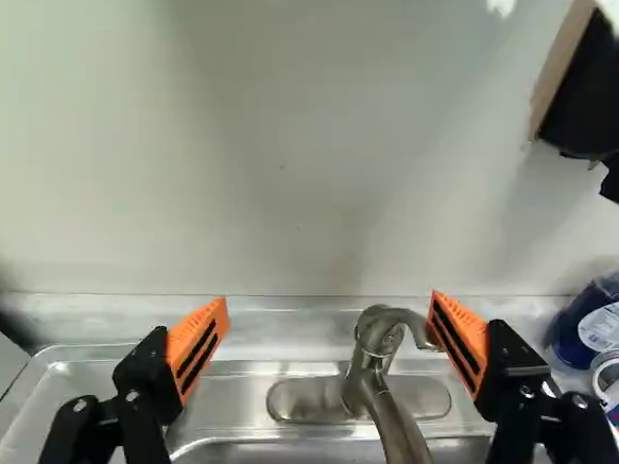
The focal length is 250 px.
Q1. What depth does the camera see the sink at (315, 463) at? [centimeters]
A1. Depth: 31.8 centimeters.

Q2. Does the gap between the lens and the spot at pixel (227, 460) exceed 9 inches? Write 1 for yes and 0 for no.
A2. 1

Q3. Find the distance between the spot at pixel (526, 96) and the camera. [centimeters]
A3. 21.8 centimeters from the camera.

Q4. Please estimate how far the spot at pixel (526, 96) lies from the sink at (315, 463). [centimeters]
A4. I get 47.6 centimeters.

